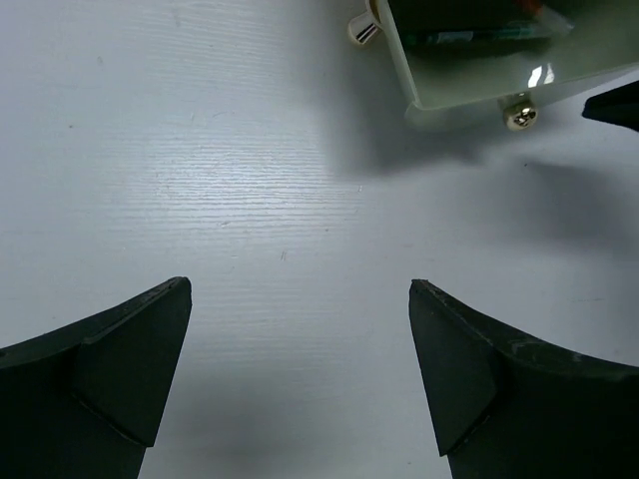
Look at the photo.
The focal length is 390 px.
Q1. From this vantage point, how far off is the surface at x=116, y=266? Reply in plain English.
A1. Looks like 0.267 meters.

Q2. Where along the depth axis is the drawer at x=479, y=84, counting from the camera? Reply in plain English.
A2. 0.342 meters or so.

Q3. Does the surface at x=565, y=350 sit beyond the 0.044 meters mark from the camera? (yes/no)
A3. Yes.

